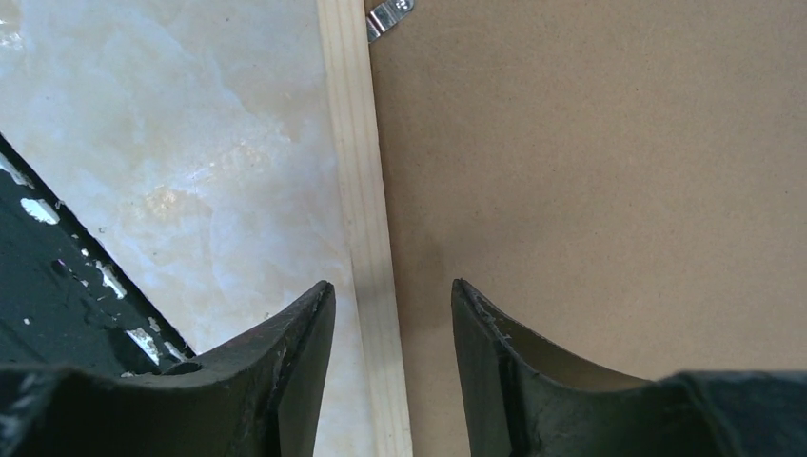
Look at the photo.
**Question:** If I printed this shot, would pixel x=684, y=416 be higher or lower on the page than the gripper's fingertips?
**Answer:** Lower.

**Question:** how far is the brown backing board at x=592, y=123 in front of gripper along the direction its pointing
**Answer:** Around 0.061 metres.

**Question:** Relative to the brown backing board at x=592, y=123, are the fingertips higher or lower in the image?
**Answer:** Lower.

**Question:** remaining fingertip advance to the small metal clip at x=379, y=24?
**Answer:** Around 0.068 metres.

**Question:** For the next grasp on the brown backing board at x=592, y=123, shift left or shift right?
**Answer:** Right.

